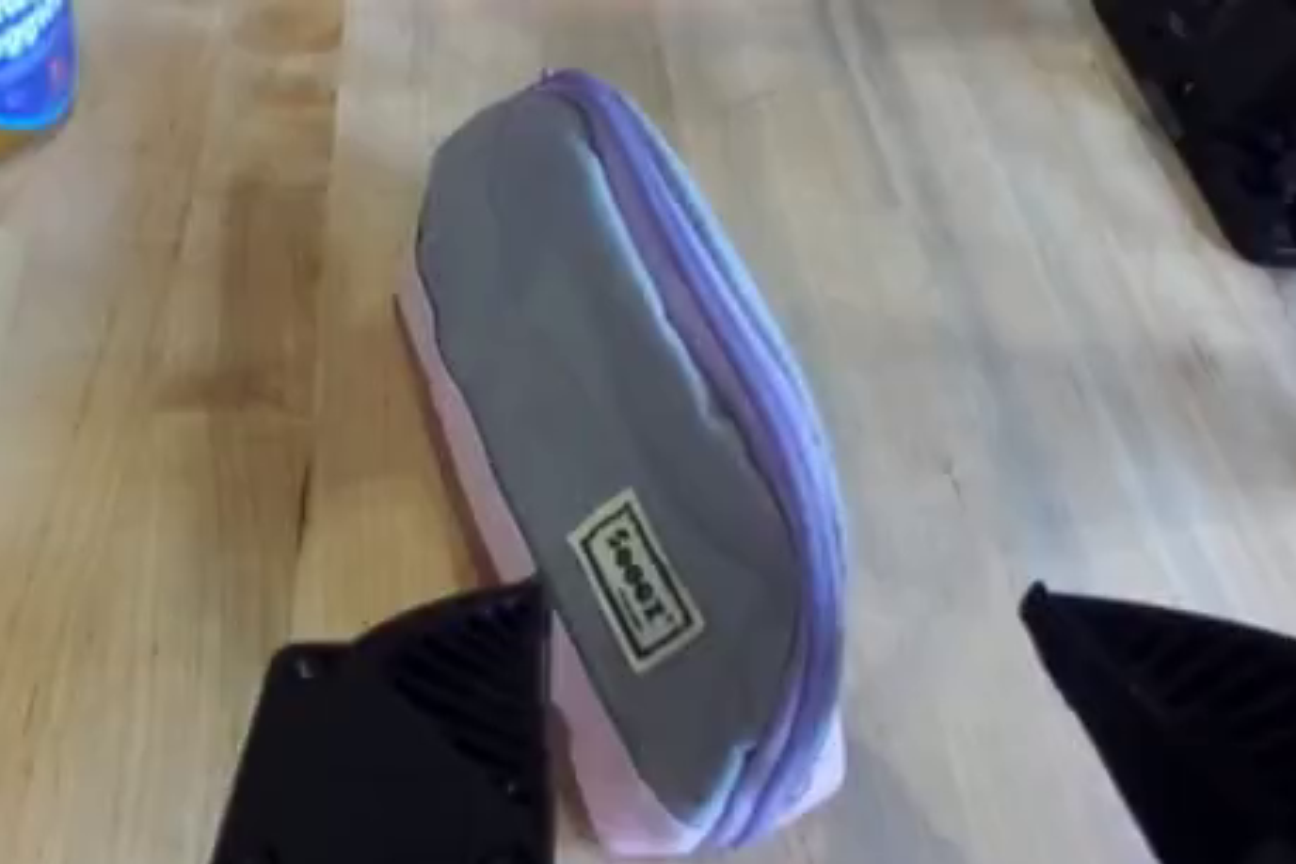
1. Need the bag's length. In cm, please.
17
